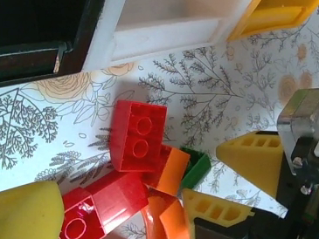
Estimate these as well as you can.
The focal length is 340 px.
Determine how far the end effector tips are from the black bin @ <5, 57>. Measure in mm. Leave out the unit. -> 129
